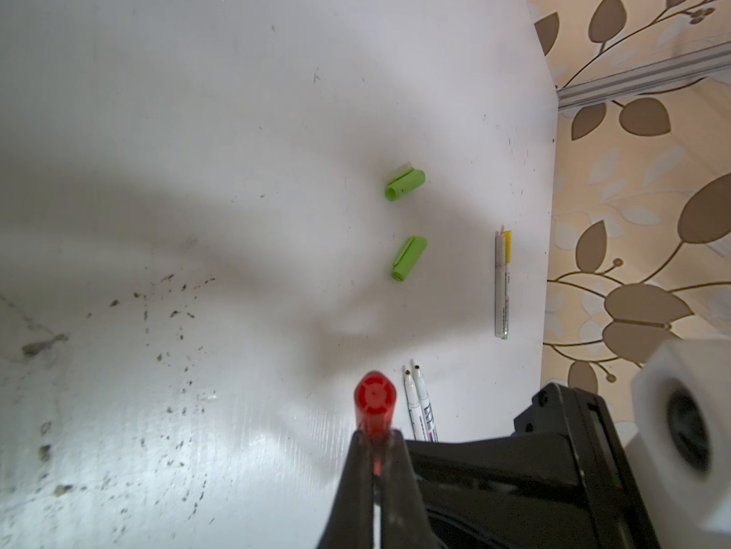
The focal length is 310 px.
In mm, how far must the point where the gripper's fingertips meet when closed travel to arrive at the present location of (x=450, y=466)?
65

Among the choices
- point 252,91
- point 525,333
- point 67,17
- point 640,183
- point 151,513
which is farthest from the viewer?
point 640,183

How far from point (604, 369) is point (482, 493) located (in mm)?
674

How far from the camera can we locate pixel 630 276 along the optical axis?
1.978 feet

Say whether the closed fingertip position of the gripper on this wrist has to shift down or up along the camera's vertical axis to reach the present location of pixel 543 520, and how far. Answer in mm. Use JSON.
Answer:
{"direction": "down", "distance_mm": 43}

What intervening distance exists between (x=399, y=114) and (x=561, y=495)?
228 millimetres

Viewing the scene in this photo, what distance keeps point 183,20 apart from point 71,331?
11.3 cm

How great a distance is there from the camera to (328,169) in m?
0.177

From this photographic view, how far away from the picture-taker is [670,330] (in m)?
0.558

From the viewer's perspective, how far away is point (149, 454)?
119 mm

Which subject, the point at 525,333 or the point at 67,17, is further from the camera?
the point at 525,333

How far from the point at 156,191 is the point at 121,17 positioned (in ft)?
0.177

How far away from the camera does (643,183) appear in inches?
23.62

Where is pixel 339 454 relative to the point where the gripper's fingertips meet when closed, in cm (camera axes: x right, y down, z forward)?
(-2.0, 5.6, 9.9)

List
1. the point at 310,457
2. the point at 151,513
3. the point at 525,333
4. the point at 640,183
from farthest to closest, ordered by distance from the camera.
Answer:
the point at 640,183
the point at 525,333
the point at 310,457
the point at 151,513

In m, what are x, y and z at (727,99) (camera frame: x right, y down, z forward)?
(0.665, -0.301, 0.530)

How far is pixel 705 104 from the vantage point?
1.800ft

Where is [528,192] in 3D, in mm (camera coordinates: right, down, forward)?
(272, -127, 496)

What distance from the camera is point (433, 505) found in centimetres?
13.0

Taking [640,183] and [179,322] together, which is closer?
[179,322]

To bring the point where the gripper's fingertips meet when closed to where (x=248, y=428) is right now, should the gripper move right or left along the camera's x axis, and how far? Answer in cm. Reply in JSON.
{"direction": "left", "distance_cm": 6.0}

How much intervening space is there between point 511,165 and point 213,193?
0.416 meters

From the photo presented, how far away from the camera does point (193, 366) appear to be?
0.422ft

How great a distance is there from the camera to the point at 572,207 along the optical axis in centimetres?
67.8

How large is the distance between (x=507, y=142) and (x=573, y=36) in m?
0.325

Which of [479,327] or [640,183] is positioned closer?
[479,327]

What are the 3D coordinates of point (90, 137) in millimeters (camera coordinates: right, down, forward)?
(-89, -42, 102)
